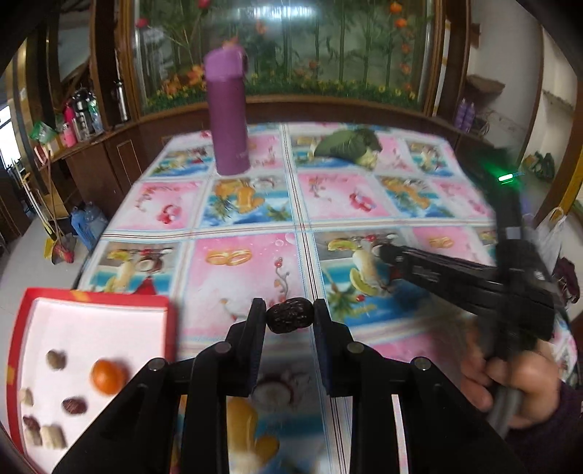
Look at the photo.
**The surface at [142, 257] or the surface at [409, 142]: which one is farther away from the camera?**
The surface at [409, 142], by depth.

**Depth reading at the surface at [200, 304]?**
The camera is 20.7 centimeters from the surface at [200, 304].

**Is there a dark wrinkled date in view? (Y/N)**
Y

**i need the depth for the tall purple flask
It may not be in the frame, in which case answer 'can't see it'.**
Roughly 29.3 centimeters.

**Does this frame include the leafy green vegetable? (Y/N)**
Y

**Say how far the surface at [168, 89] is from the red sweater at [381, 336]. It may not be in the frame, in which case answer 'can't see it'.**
can't see it

